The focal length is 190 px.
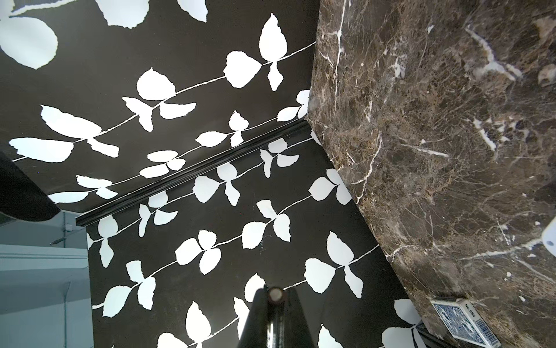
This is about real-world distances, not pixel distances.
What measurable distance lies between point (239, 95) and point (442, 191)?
20.11 inches

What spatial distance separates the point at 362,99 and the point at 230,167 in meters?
0.521

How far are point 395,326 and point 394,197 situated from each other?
0.385 metres

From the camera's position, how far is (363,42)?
1.137 feet

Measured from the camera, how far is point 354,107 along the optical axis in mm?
442

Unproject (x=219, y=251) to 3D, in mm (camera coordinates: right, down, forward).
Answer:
(-191, 231, 666)

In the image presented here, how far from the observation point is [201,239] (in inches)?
27.07

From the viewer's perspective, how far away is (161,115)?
0.518 metres

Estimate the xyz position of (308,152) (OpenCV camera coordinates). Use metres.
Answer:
(0.129, -0.096, 0.751)

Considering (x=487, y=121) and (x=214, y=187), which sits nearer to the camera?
(x=487, y=121)

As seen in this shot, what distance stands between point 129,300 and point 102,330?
0.379 ft

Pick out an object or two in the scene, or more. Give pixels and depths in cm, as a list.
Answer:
- small blue-patterned card box [461, 324]: 35.0 cm

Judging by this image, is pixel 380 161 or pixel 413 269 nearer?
pixel 380 161

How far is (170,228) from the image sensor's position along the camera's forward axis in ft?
2.337

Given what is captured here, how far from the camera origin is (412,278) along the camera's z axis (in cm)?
47.5

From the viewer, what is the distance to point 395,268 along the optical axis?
21.37 inches

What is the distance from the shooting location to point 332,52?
443 mm

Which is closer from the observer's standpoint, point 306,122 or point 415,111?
point 415,111
